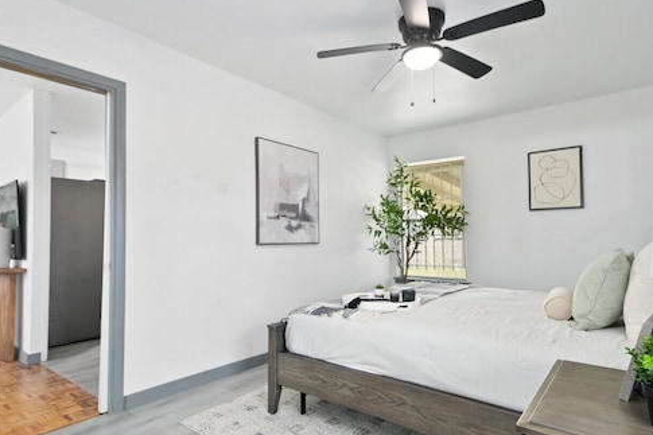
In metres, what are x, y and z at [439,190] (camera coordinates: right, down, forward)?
(1.46, -0.34, 5.14)

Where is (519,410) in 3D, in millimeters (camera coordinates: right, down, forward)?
(819, 822, 1650)

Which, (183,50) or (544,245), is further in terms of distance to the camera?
(544,245)

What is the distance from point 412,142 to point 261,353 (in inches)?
135

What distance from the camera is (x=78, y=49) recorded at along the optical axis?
101 inches

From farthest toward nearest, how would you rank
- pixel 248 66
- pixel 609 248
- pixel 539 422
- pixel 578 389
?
pixel 609 248 → pixel 248 66 → pixel 578 389 → pixel 539 422

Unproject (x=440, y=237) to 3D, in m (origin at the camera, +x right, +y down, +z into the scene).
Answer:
(1.47, 0.27, 5.09)

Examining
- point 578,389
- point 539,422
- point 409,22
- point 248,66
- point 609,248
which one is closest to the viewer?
point 539,422

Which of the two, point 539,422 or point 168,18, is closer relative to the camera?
point 539,422

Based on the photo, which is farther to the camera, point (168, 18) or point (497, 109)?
point (497, 109)

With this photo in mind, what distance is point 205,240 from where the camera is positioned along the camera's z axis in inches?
126

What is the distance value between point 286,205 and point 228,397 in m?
1.89

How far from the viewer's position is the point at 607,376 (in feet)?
4.20

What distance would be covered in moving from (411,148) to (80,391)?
4575mm

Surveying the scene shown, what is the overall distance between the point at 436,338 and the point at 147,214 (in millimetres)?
2150

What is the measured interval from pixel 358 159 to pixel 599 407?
14.0 feet

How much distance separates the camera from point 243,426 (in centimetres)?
236

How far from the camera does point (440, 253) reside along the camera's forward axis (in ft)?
16.8

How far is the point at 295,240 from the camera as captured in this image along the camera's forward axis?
4.07m

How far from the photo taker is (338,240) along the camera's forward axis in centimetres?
471

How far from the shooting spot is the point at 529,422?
979 millimetres

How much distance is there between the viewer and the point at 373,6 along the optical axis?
2538mm

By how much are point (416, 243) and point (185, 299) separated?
292 cm
